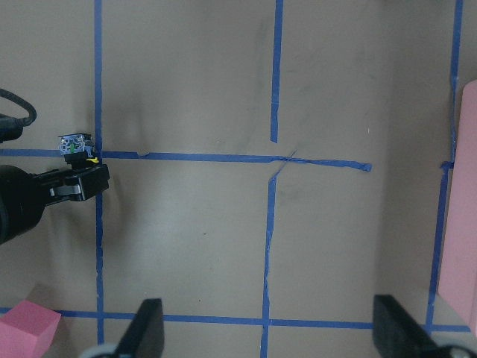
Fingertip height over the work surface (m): 0.33
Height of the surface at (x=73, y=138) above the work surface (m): 0.03
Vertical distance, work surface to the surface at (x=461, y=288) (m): 0.06
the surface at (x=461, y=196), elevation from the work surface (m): 0.03
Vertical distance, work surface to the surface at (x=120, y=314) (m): 0.00
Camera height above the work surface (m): 0.48
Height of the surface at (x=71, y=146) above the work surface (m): 0.03
